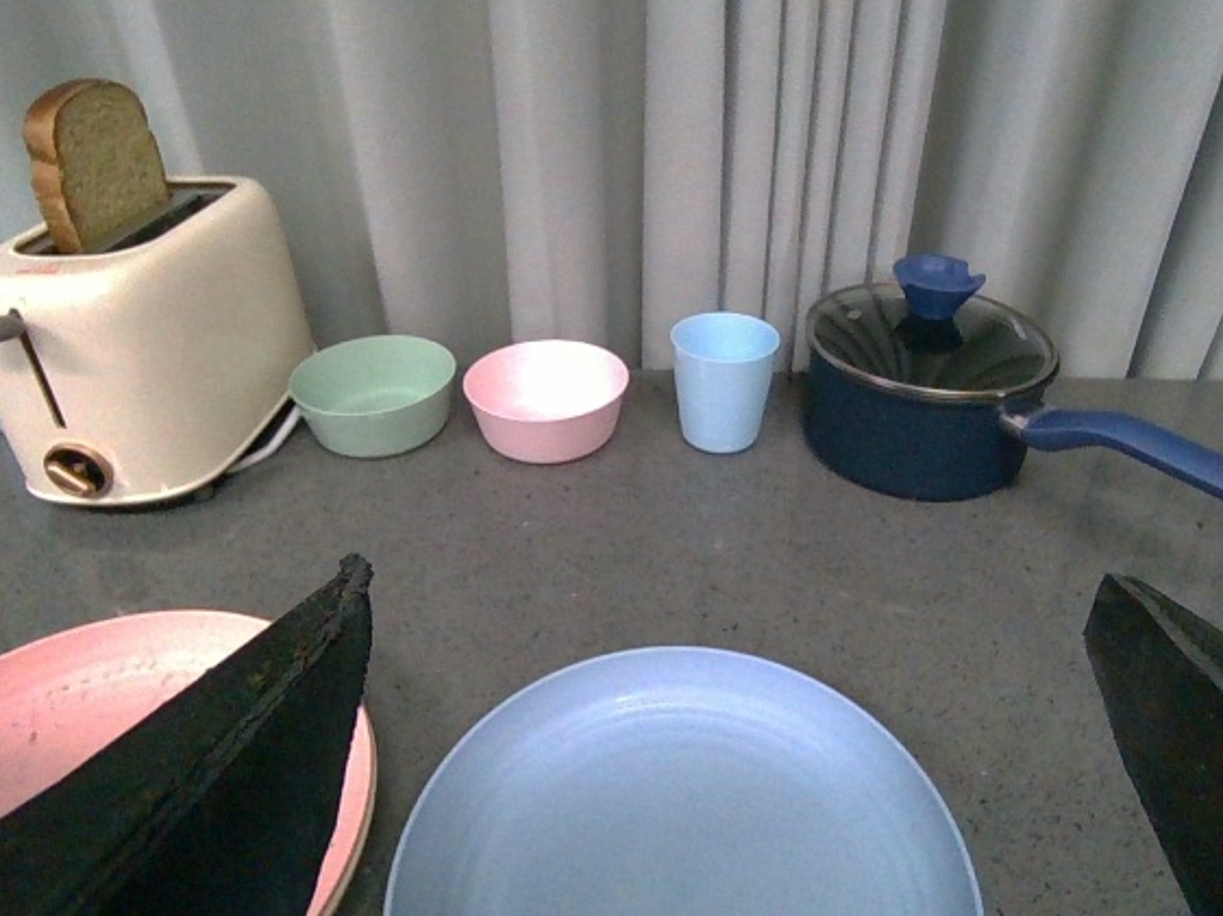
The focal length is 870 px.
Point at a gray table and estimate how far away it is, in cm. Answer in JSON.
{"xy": [828, 568], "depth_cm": 51.6}
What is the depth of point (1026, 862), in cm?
36.0
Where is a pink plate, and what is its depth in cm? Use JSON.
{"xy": [66, 699], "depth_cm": 40.5}
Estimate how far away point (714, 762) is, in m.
0.395
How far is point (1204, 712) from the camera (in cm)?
8.1
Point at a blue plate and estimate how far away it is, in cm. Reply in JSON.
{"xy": [686, 797], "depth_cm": 38.1}
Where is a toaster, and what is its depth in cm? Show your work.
Position in the image: (133, 338)
Opposite edges: (105, 252), (188, 493)
Size in pixels = √((188 − 105)² + (493 − 252)²) = 255 px
True size ≈ 15.3 cm
Depth = focal length × true size ÷ size in pixels = 870 × 15.3 ÷ 255 = 52.2 cm
